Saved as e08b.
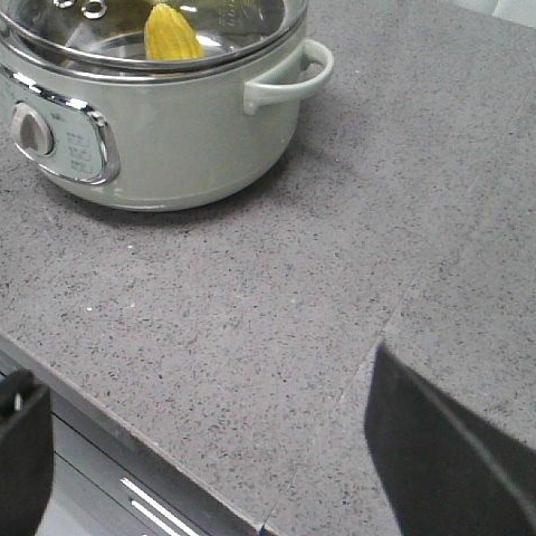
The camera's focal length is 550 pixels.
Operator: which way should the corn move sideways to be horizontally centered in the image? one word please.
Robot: Right
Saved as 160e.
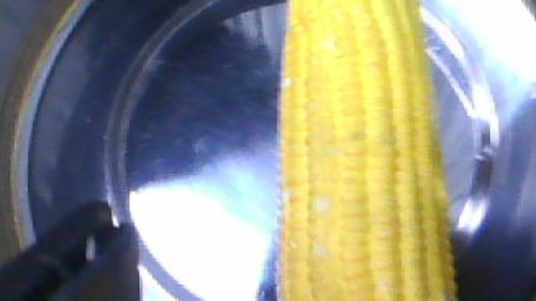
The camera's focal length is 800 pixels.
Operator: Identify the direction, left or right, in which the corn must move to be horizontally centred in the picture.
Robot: Left
